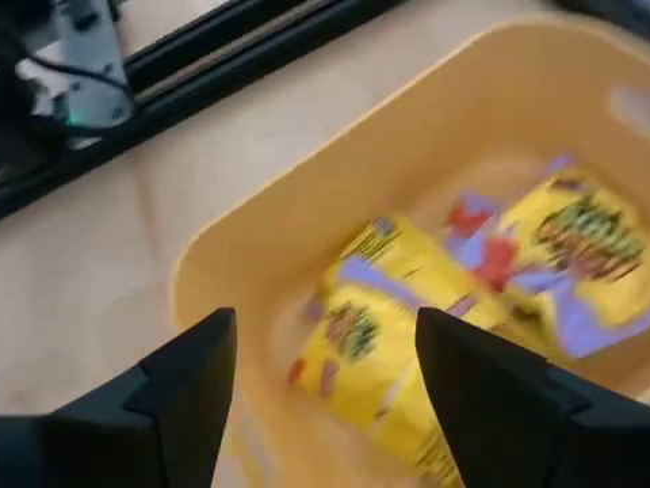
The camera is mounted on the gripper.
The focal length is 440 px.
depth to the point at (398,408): 0.18 meters
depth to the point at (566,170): 0.22 meters
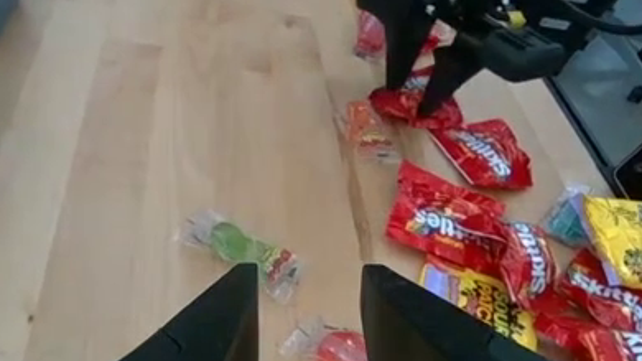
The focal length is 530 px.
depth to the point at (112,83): 0.40 meters
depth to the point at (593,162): 0.48 meters
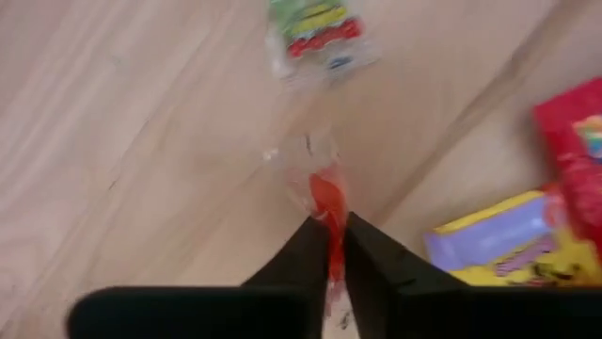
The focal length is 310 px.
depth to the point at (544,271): 0.11 meters
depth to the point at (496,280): 0.11 meters
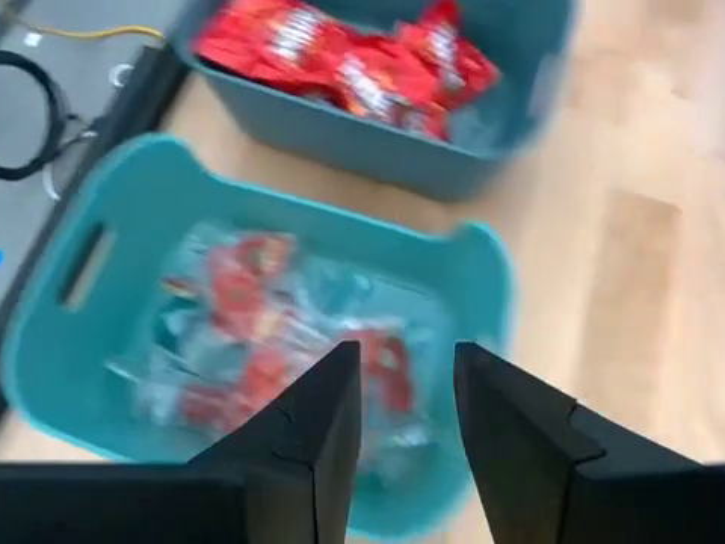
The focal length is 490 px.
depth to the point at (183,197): 0.27 meters
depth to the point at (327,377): 0.08 meters
